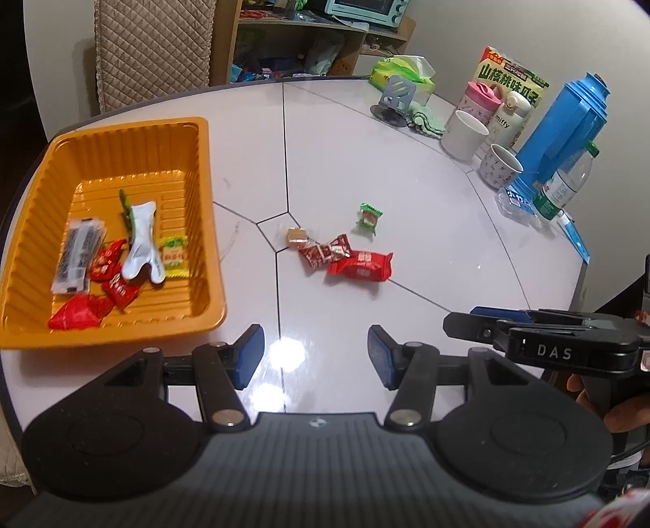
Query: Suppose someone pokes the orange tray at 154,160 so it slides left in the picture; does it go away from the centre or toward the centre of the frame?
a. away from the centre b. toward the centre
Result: a. away from the centre
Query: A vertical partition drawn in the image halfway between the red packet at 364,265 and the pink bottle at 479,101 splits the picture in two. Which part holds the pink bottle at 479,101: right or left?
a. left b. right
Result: b. right
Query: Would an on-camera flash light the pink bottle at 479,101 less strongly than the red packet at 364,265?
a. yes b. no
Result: a. yes
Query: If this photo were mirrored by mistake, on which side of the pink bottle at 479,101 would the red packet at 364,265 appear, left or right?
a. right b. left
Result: a. right
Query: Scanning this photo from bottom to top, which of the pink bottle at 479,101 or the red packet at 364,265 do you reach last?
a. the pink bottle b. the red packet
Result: a. the pink bottle
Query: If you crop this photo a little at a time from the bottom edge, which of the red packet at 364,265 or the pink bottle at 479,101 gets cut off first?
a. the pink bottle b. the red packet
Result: b. the red packet
